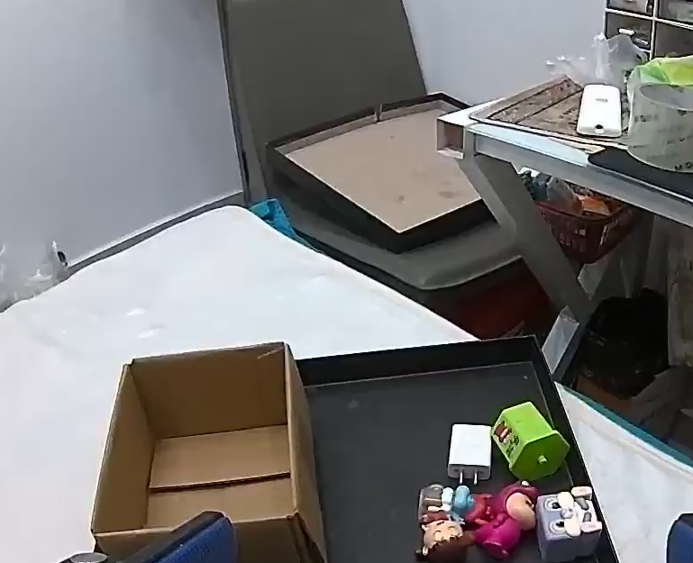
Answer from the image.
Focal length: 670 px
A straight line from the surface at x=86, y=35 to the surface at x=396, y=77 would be 96.1 centimetres long.
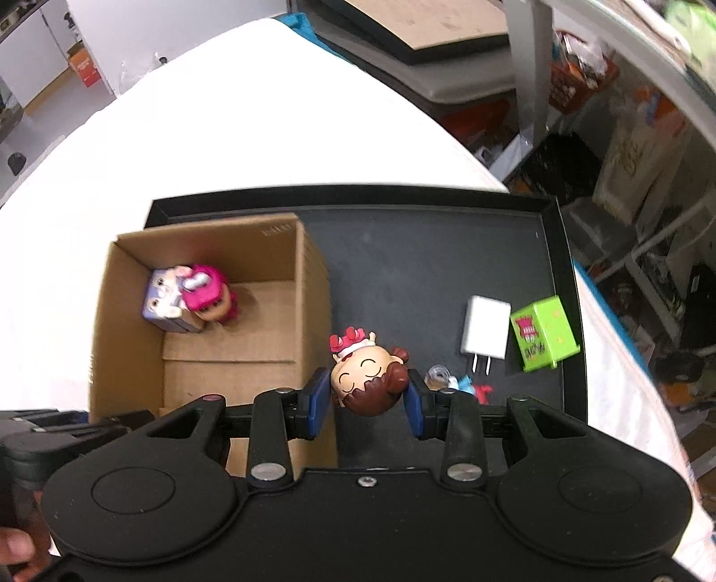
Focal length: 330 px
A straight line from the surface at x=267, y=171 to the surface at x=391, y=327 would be 21.6 centimetres long.
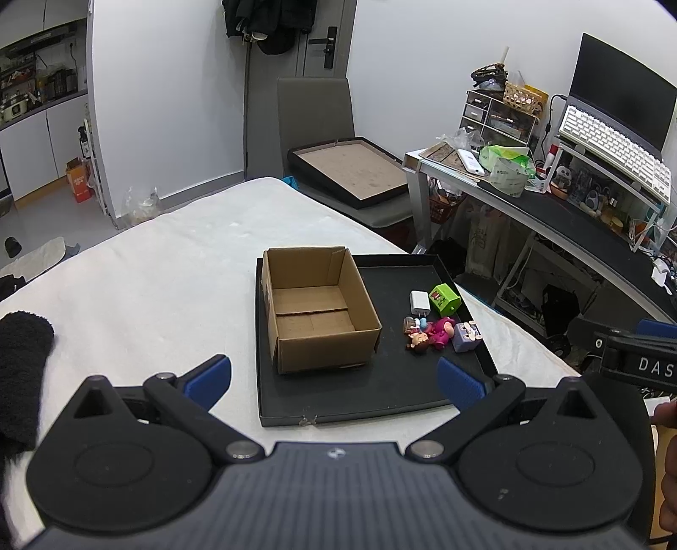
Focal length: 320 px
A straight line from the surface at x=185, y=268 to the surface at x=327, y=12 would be 128.4 centimetres long.
